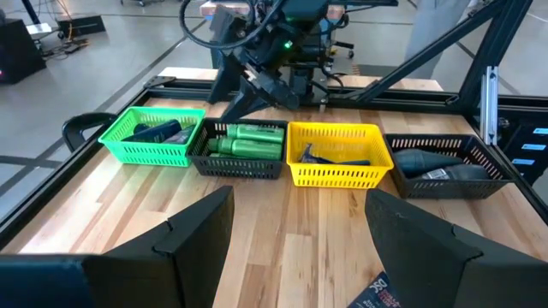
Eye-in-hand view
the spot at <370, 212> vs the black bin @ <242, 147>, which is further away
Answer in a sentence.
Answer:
Measured from the camera, the farther of the spot at <370, 212> and the black bin @ <242, 147> is the black bin @ <242, 147>.
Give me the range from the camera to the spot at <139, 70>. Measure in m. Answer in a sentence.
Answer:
The spot at <139, 70> lies at roughly 2.916 m from the camera.
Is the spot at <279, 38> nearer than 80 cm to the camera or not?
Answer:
yes
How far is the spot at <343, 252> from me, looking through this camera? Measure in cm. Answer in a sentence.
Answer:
From where the picture was taken, the spot at <343, 252> is about 35.3 cm away.
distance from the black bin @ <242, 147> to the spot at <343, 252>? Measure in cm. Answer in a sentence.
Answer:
The vector from the black bin @ <242, 147> to the spot at <343, 252> has a length of 21.7 cm.
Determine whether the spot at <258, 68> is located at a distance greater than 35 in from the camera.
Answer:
no
